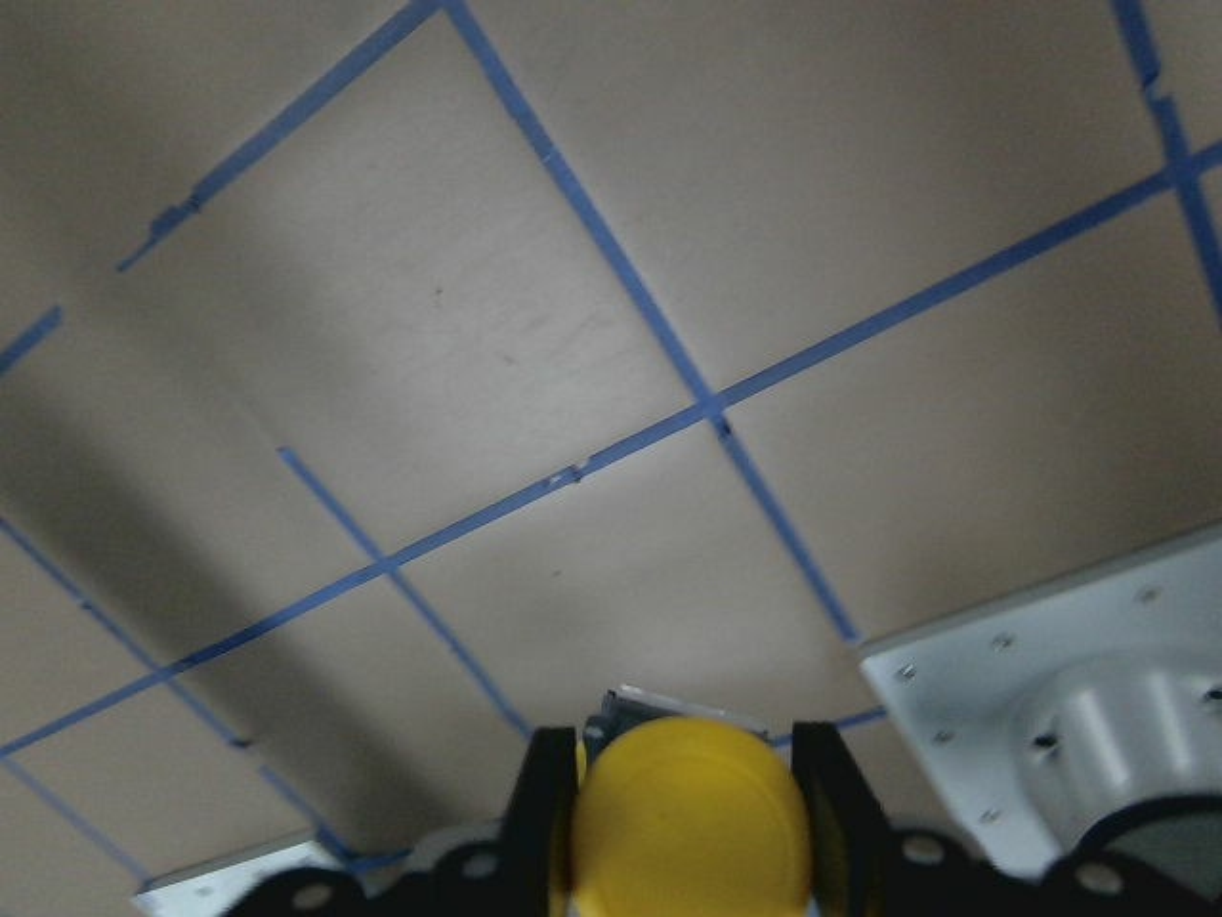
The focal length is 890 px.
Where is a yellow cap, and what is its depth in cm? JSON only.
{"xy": [690, 816], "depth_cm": 14.0}
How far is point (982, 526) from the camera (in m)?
0.498
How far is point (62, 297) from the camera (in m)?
0.515
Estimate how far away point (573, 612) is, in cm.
58.2
